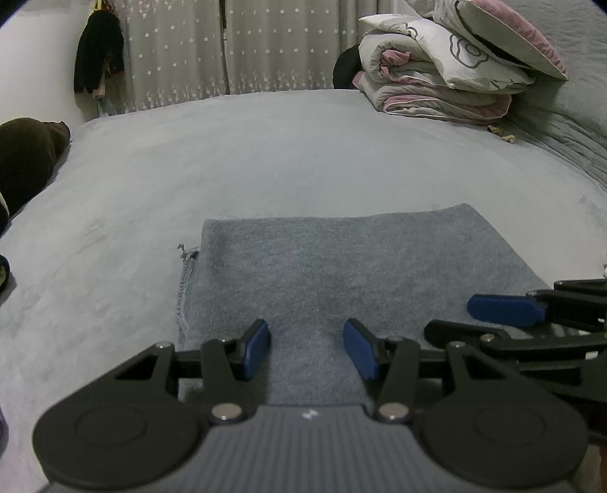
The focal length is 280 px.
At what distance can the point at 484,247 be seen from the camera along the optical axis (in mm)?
207

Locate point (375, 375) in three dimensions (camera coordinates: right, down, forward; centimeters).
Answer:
(2.4, 4.2, 9.6)

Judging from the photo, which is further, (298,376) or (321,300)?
(321,300)

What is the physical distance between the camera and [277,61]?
1.870 meters

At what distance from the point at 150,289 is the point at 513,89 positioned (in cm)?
103.6

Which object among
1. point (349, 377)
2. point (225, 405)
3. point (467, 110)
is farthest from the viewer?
point (467, 110)

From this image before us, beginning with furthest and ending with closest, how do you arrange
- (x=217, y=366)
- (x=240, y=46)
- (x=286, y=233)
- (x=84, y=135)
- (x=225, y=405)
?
(x=240, y=46), (x=84, y=135), (x=286, y=233), (x=217, y=366), (x=225, y=405)

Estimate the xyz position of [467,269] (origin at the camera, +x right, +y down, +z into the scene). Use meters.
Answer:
(0.120, 0.007, 0.192)

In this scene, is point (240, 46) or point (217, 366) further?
point (240, 46)

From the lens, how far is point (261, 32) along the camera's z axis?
1679 mm

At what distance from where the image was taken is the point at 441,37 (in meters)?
0.587

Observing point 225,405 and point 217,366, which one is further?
point 217,366

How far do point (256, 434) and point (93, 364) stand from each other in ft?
0.574

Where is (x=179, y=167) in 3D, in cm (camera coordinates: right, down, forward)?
(-21.8, -15.6, 41.7)

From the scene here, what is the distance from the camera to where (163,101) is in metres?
1.921

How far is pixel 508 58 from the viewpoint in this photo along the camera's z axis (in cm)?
52.4

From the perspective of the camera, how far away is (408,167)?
1.315 ft

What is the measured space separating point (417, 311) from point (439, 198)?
0.216 m

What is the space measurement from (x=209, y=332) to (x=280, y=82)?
2394 millimetres

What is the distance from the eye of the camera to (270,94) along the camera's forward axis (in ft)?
3.544

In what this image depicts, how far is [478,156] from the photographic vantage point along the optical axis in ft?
1.562

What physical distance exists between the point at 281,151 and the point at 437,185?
10.12 inches

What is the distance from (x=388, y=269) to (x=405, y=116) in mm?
745
